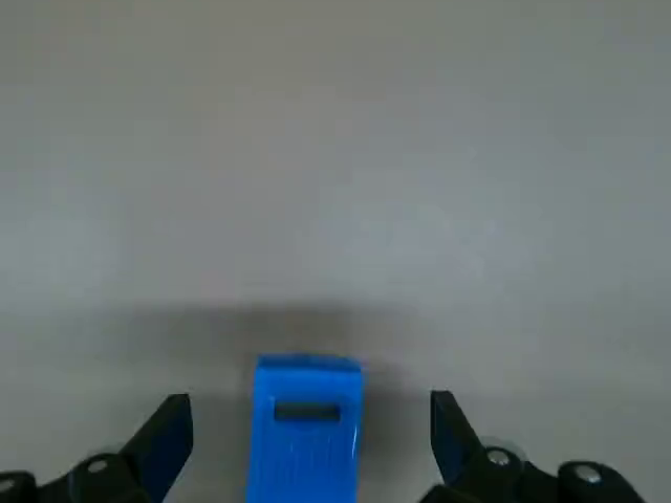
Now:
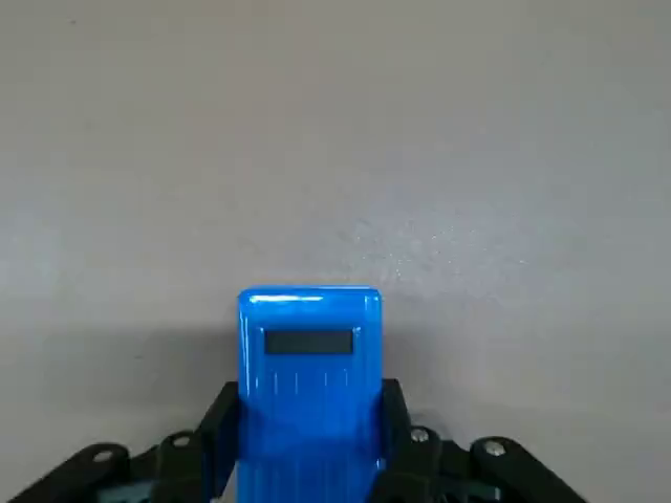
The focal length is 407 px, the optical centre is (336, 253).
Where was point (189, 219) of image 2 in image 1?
[217, 291]
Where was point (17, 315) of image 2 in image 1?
[81, 370]
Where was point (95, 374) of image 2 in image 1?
[147, 417]
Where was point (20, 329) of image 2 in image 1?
[84, 381]
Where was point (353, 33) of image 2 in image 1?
[349, 130]
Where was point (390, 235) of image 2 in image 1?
[380, 304]
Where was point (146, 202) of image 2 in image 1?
[181, 277]
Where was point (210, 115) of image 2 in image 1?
[230, 203]
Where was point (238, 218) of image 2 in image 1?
[257, 291]
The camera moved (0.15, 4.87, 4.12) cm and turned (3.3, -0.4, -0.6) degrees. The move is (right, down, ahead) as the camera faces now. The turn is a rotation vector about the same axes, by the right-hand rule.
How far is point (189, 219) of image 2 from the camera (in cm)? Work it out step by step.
Match in image 1: (217, 291)
Lens distortion: small
Corrected for the turn = (217, 291) rotated by (-3.3, 0.4, 0.6) degrees = (219, 313)
Parallax in y = 313 − 219 = 94 px
Pixels from centre = 313 − 253 = 60 px
Depth = (focal length × move down − pixels from centre × move ahead) / parallax = (407 × 4.87 − 60 × 4.12) / 94 = (1982.09 − 247.2) / 94 = 1734.89 / 94 = 18.5 cm
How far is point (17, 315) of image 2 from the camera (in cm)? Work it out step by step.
Match in image 1: (81, 370)
Lens distortion: small
Corrected for the turn = (81, 370) rotated by (-3.3, 0.4, 0.6) degrees = (79, 393)
Parallax in y = 393 − 315 = 78 px
Pixels from centre = 393 − 253 = 140 px
Depth = (focal length × move down − pixels from centre × move ahead) / parallax = (407 × 4.87 − 140 × 4.12) / 78 = (1982.09 − 576.8) / 78 = 1405.29 / 78 = 18.0 cm
